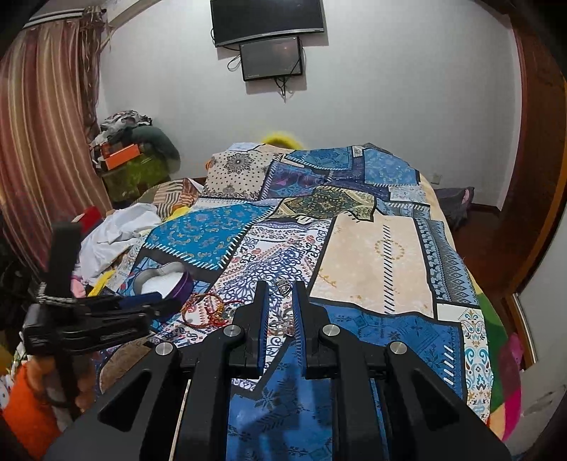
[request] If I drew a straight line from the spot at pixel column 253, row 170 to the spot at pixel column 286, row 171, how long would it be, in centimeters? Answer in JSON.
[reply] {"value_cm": 11.4}
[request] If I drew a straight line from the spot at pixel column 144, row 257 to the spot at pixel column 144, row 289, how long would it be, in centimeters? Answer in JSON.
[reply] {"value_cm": 11.8}
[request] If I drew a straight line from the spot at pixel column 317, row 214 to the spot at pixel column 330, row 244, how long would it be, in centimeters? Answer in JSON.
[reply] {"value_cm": 15.9}
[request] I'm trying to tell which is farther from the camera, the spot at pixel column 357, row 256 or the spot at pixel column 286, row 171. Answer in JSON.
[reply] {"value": "spot at pixel column 286, row 171"}
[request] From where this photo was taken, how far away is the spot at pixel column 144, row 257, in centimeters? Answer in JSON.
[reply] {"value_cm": 39.4}
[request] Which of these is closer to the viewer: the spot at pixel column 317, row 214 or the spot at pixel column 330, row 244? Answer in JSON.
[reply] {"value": "spot at pixel column 330, row 244"}
